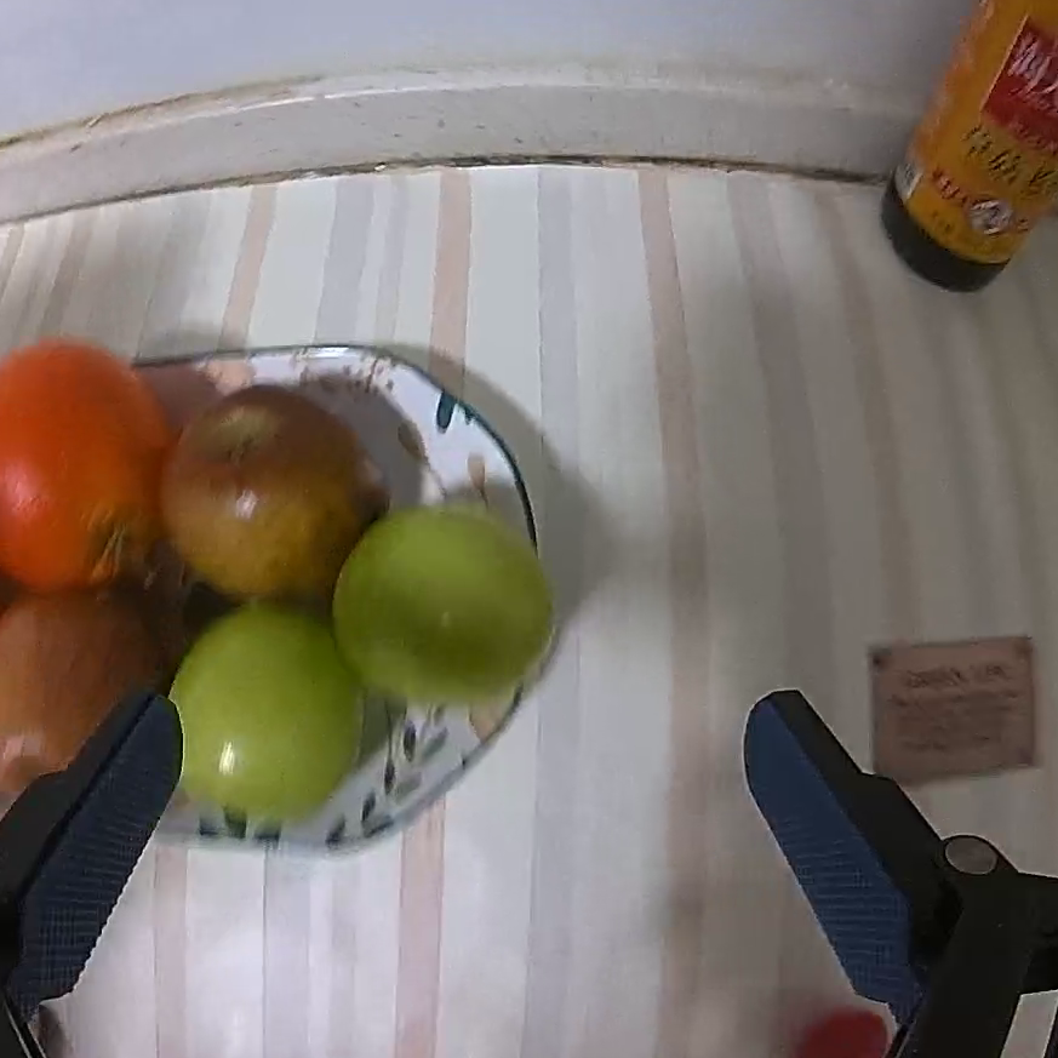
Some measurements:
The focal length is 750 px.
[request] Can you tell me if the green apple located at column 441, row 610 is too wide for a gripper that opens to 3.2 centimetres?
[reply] Yep.
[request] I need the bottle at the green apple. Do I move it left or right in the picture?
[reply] Left.
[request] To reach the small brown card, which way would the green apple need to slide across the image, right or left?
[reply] Right.
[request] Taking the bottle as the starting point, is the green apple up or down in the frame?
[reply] Down.
